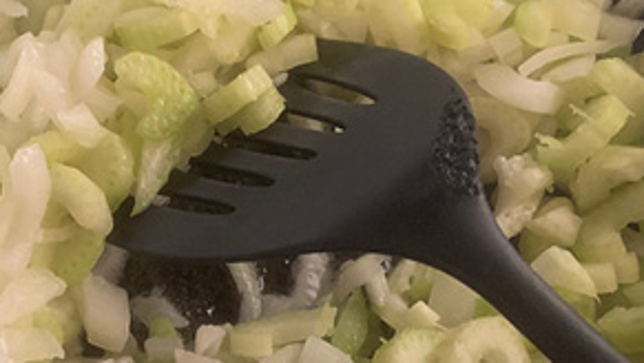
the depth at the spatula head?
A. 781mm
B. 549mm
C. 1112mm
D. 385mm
D
